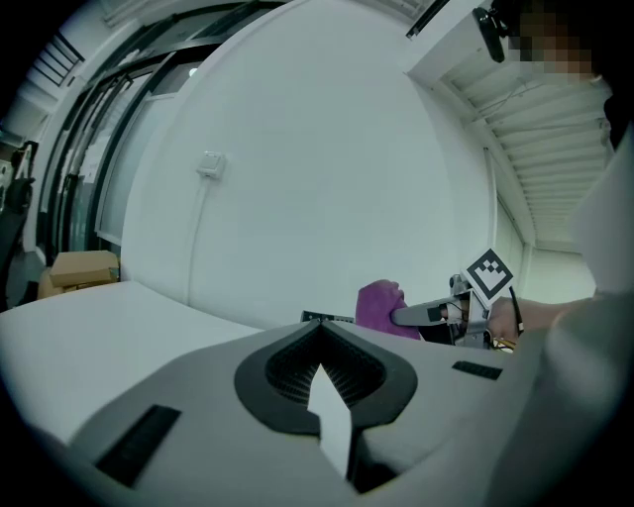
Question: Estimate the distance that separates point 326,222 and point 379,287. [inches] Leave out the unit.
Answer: 13.9

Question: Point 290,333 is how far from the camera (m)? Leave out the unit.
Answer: 0.087

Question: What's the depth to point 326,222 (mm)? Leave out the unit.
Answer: 539

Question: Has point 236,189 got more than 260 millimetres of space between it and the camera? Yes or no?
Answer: Yes.

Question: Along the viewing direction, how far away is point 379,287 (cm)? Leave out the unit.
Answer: 23.8

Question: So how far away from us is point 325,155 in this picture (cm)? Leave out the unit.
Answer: 51.9

